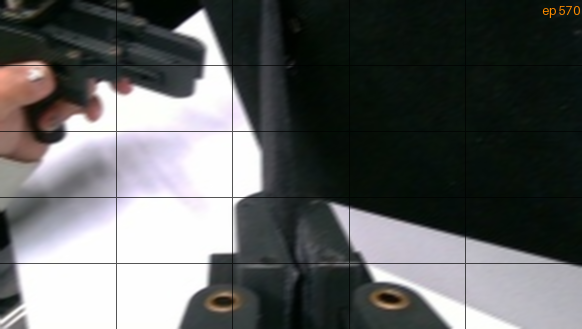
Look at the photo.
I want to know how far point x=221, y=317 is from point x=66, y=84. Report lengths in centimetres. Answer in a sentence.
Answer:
My estimate is 26.1 cm.
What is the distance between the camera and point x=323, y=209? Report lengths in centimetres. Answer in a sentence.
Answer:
I'd say 9.8 cm.
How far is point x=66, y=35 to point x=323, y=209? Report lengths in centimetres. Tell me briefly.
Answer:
Estimated: 21.6 cm.
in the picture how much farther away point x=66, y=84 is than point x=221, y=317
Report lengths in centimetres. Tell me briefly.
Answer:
Roughly 21.1 cm farther from the camera.
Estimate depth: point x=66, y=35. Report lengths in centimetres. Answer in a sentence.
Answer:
It's roughly 24.5 cm from the lens.
